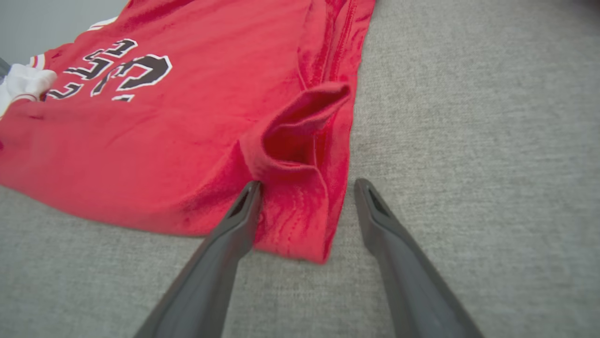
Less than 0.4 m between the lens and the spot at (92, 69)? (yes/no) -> yes
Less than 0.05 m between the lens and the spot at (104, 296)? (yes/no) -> no
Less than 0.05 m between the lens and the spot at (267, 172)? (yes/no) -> no
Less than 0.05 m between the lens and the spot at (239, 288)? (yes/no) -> no
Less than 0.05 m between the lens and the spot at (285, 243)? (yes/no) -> no
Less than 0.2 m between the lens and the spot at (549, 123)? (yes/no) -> yes
